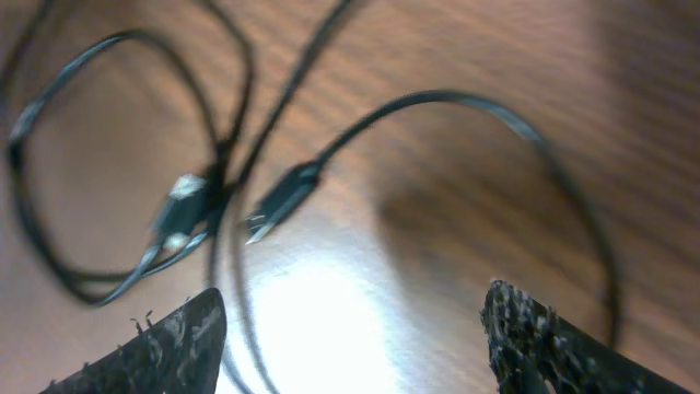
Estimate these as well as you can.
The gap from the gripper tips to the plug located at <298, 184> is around 8.8 cm.
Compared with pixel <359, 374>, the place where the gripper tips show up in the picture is higher.
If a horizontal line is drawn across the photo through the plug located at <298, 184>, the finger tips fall below it.
